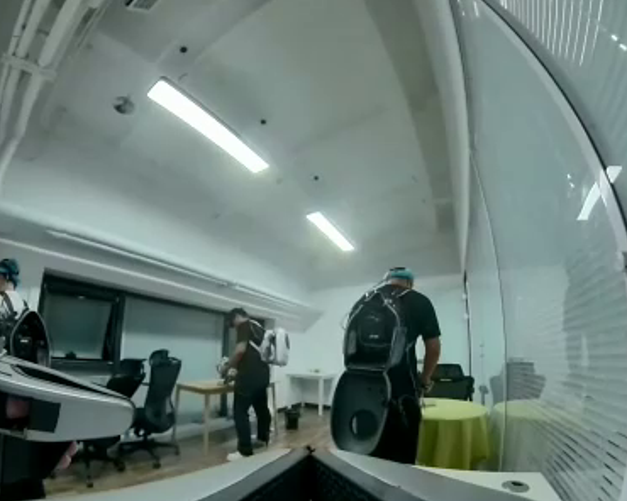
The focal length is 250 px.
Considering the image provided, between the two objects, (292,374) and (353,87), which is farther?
(292,374)

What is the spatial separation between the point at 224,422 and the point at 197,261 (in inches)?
94.35

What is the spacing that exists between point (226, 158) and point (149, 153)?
91.7 centimetres

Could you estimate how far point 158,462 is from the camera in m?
1.56

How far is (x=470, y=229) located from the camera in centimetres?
256.4

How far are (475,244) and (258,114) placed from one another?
8.292ft

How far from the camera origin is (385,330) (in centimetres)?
122.9

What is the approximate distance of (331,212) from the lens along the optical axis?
4476 mm

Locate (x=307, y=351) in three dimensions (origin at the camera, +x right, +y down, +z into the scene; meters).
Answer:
(-0.127, 2.110, 5.094)

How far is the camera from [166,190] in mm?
3089

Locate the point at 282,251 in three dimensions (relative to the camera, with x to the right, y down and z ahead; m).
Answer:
(-0.606, 0.007, 5.011)

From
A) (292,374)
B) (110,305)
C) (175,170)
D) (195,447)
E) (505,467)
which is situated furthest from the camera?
(292,374)

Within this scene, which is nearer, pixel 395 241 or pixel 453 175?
pixel 453 175

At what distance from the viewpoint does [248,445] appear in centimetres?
201.7

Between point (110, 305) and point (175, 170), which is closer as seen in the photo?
point (110, 305)

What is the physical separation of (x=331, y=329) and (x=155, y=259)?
145.65 inches

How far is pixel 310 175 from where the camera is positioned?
3647 millimetres

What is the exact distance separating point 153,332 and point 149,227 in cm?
129.5

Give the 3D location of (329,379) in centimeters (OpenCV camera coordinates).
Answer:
(32.6, 252.5, 457.2)

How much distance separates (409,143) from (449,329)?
3.04 m

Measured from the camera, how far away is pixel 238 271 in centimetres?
392.2

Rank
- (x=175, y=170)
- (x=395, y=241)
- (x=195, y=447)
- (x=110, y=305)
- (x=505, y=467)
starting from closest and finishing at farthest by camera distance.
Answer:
1. (x=505, y=467)
2. (x=195, y=447)
3. (x=110, y=305)
4. (x=175, y=170)
5. (x=395, y=241)

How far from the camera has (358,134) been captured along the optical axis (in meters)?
3.00
